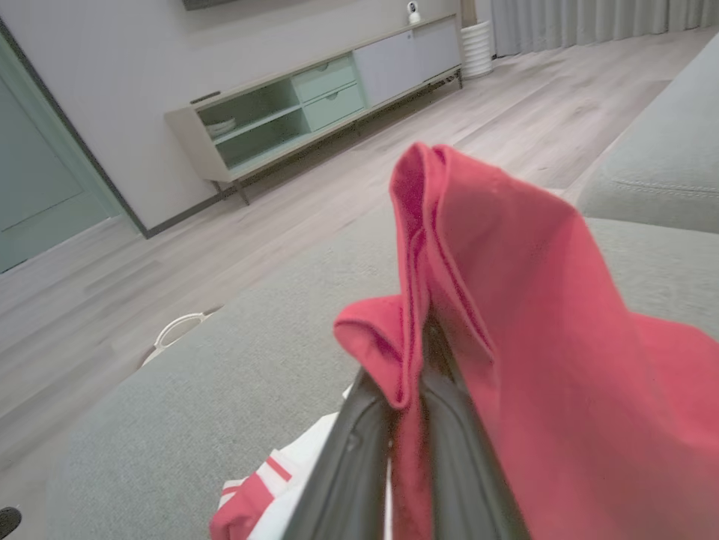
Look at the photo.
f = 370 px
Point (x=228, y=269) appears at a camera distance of 58in.
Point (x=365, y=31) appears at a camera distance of 102in.
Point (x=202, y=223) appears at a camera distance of 82in.
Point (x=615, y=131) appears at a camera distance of 53in.
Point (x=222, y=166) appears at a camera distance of 79in.
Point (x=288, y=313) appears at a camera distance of 14in.
